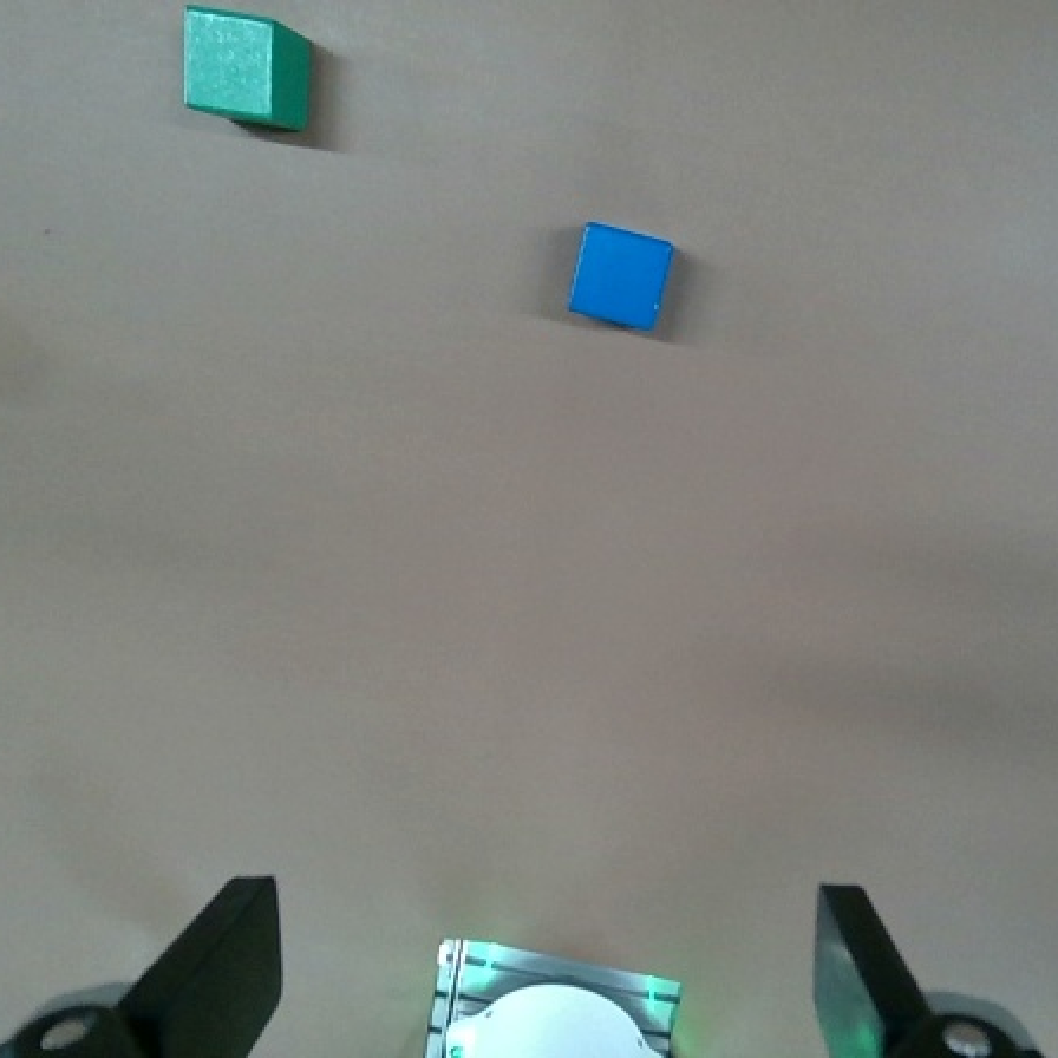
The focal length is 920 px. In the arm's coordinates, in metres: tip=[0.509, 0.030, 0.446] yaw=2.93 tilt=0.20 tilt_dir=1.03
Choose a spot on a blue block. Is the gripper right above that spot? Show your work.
Blue block: pixel (624, 265)
Going straight down, the gripper lands at: (640, 450)
Error right in the picture ≈ -0.007 m
Error up in the picture ≈ 0.114 m
Picture right, in the arm's axes = (cos(yaw), sin(yaw)) = (cos(2.93), sin(2.93)) = (-0.978, 0.210)
Picture up, in the arm's axes = (-sin(yaw), cos(yaw)) = (-0.210, -0.978)
Move = error right × picture right + error up × picture up = -0.007 × (-0.978, 0.210) + 0.114 × (-0.210, -0.978) = (-0.017, -0.113) m
Target = tip + move = (0.509, 0.030) + (-0.017, -0.113) = (0.492, -0.083) m
Distance to move = √((-0.017)² + (-0.113)²) = 0.114 m
Lined up (within 0.02 m)? 0.114 ≥ 0.02, so no
